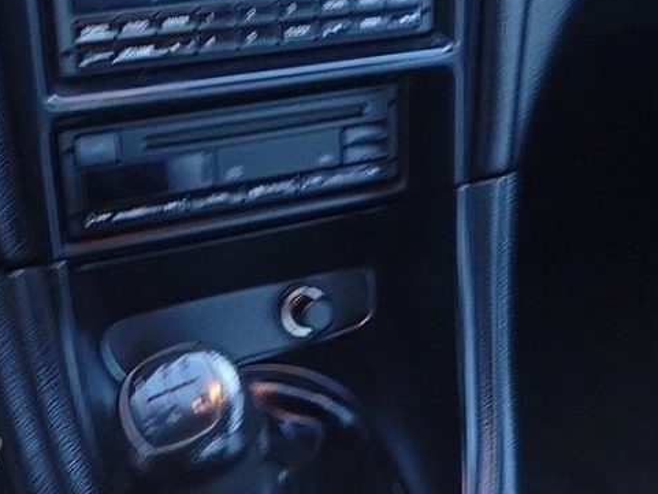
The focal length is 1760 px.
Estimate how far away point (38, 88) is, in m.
0.859
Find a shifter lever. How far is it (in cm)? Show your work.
Position in the image: (185, 415)
Edges: (170, 482), (200, 346)
Size in pixels = √((200 - 170)² + (482 - 346)²) = 139 px
Actual size ≈ 7.0 cm
Depth = focal length · actual size / size in pixels = 1760 · 7.0 / 139 = 88.6 cm
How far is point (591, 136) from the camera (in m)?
1.216
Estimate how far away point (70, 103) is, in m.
0.863
